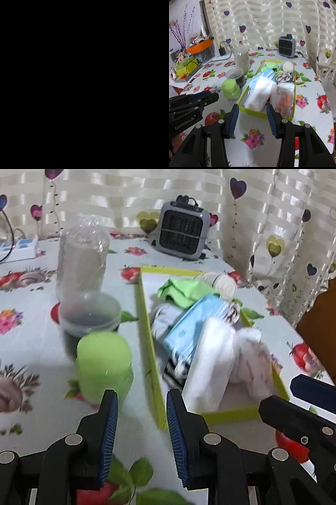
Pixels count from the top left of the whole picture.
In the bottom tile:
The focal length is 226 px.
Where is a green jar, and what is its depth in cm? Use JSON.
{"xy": [104, 364], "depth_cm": 18.9}
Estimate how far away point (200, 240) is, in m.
0.482
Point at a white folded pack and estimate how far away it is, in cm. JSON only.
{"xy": [208, 364], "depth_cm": 21.2}
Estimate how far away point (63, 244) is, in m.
0.272
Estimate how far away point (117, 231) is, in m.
0.597
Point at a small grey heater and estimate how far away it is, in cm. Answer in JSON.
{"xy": [183, 230], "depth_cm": 48.0}
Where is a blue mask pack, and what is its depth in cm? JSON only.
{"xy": [186, 327], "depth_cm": 23.2}
